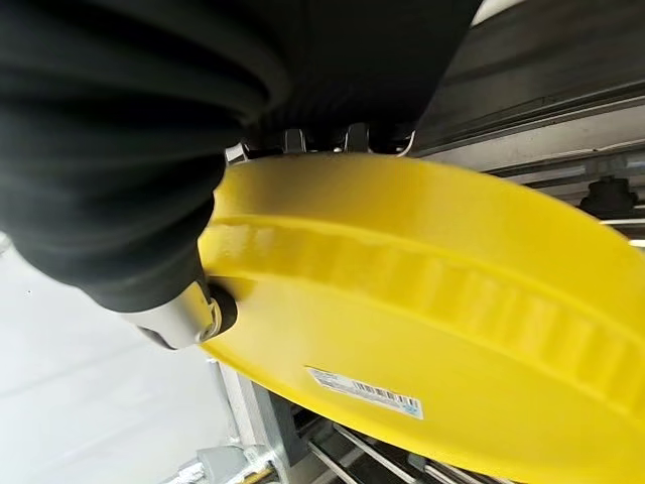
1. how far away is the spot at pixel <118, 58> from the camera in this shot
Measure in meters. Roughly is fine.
0.04 meters
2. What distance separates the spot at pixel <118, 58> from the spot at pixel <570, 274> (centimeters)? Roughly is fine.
9 centimeters
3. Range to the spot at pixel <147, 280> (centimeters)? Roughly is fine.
6 centimeters
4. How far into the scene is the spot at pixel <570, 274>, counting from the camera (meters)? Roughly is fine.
0.07 meters
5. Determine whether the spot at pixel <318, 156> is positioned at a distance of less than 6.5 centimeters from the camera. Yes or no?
no
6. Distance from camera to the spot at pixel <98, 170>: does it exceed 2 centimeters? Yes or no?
yes
